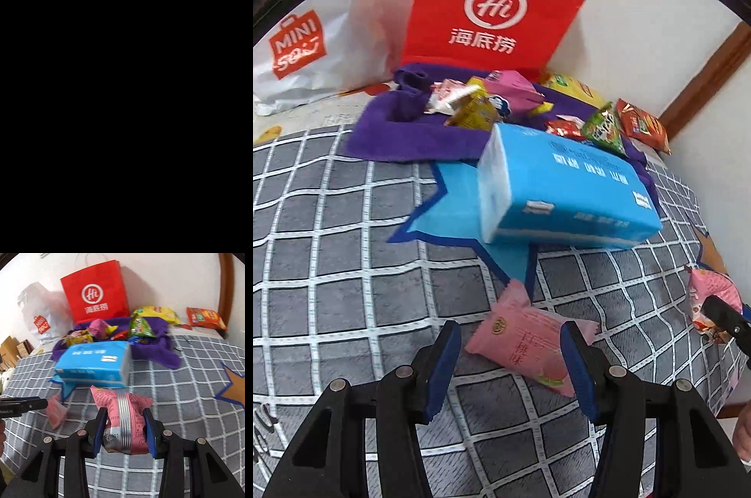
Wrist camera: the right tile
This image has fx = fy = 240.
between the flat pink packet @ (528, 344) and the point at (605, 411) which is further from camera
The flat pink packet @ (528, 344)
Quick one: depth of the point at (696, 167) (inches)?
18.5 in
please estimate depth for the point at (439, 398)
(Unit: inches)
2.8 in
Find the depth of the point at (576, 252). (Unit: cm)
20.1 cm
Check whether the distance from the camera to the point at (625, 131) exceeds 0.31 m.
Yes
